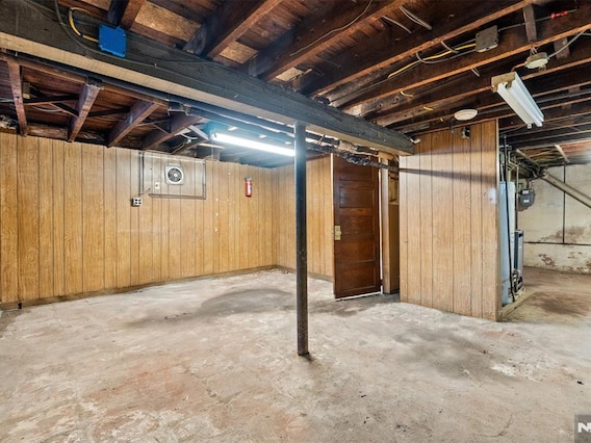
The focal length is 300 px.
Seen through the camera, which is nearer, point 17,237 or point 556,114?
point 556,114

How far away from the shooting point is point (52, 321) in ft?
11.8

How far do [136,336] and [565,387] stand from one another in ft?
12.1

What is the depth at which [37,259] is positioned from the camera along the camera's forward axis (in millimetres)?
4286

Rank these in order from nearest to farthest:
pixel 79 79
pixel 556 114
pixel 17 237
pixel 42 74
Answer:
pixel 79 79, pixel 42 74, pixel 556 114, pixel 17 237

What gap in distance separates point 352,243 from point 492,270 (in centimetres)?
182

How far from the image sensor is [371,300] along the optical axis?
4.32 meters

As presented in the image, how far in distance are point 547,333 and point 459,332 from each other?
88cm

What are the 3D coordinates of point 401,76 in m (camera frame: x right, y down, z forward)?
(0.92, -1.25, 2.53)

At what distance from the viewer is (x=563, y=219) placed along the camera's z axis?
6240mm

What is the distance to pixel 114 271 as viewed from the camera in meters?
4.91

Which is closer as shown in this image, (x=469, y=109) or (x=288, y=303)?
(x=469, y=109)

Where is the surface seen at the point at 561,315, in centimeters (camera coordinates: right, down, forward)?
(320, 113, 344)

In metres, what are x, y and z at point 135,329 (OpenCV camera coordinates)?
(-1.73, 1.17, 3.31)

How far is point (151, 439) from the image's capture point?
1.67 metres

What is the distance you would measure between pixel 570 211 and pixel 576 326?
14.4ft

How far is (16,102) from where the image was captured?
295cm

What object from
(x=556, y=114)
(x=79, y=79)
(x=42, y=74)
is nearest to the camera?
(x=79, y=79)

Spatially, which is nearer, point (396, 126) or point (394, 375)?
point (394, 375)

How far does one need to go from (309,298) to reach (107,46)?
370 centimetres

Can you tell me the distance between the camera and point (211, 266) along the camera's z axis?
5.99m

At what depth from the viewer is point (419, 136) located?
398 centimetres

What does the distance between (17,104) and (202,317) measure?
2.86 meters
